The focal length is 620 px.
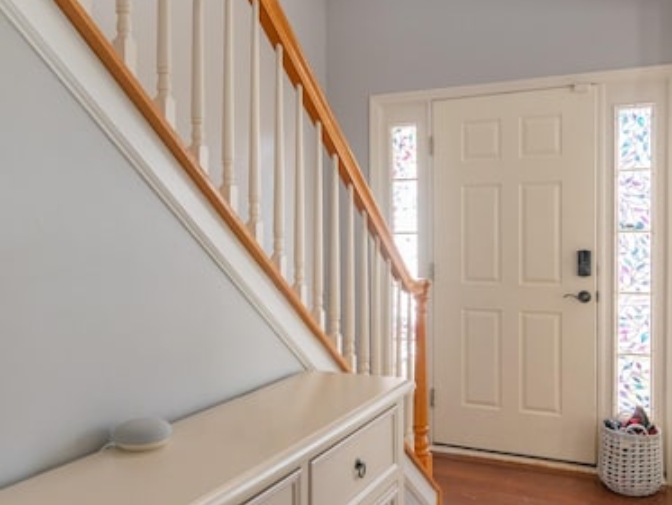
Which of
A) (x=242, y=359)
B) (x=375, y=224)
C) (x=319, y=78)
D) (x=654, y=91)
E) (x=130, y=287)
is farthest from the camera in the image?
(x=319, y=78)

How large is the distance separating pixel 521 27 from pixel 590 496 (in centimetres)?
245

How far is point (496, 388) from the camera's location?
3.49 meters

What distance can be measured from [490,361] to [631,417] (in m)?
0.76

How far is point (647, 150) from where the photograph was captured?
125 inches

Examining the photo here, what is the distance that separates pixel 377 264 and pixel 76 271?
137cm

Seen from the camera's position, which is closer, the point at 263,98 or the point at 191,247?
the point at 191,247

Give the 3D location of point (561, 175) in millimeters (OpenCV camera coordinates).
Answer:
(1211, -410, 3300)

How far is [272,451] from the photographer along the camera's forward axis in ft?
3.76

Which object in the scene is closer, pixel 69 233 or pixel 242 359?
pixel 69 233

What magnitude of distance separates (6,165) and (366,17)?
315cm

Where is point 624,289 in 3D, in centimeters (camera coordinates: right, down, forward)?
(152, 20, 322)

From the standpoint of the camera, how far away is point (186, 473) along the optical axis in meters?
1.03

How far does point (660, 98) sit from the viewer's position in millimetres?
3114

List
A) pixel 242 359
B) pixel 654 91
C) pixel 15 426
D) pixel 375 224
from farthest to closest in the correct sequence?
pixel 654 91
pixel 375 224
pixel 242 359
pixel 15 426

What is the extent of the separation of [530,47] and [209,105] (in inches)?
69.4

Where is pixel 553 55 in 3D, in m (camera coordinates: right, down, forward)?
(1.16, -1.05, 3.28)

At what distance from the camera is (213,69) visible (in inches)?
114

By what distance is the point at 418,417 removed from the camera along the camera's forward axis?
2.53 metres

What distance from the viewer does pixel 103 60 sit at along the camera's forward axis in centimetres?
116

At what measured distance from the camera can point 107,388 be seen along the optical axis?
1184 millimetres

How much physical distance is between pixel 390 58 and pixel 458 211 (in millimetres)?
1015

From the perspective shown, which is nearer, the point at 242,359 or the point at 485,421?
the point at 242,359
